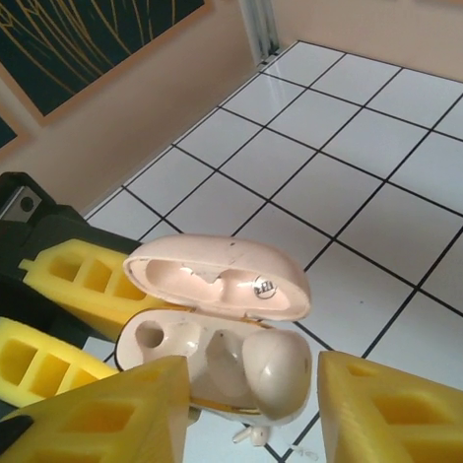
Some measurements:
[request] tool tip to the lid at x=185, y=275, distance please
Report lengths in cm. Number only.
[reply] 3.4
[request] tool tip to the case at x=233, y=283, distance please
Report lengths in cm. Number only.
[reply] 2.6
